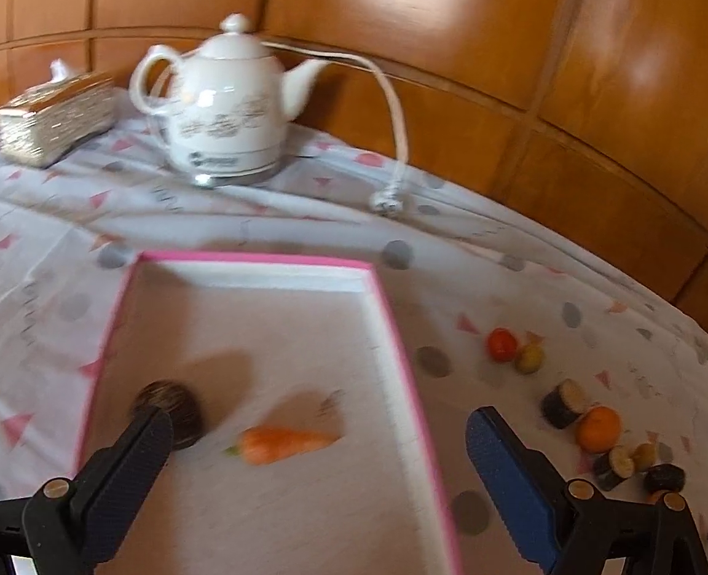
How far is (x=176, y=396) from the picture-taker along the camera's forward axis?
0.183 m

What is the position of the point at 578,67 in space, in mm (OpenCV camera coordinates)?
(283, -270, 345)

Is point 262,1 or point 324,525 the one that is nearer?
point 324,525

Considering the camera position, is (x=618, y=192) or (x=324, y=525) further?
(x=618, y=192)

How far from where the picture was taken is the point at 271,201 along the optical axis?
37.3 centimetres

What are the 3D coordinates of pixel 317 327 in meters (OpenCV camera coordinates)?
(-0.027, 0.029, 0.276)

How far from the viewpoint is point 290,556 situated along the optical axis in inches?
6.11

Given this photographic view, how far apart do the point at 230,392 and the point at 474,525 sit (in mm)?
175

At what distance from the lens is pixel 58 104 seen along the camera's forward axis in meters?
0.345

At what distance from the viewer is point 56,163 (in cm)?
38.3

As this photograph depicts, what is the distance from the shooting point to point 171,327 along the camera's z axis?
9.50 inches

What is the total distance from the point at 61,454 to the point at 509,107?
0.557 m

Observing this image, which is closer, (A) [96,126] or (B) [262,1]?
(B) [262,1]

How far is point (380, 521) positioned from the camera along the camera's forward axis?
0.592 ft

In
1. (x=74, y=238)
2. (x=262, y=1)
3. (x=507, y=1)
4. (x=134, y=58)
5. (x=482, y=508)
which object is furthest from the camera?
(x=134, y=58)

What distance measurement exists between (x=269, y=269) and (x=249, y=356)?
0.074m

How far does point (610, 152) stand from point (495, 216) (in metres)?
0.193

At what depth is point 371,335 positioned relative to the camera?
0.282 metres

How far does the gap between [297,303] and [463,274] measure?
17.2cm

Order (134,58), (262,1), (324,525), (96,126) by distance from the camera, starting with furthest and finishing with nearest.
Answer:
(134,58), (96,126), (262,1), (324,525)

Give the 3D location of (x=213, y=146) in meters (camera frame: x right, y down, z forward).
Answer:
(-0.148, -0.154, 0.367)

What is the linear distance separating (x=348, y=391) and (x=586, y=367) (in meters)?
0.267

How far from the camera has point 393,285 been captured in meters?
0.333
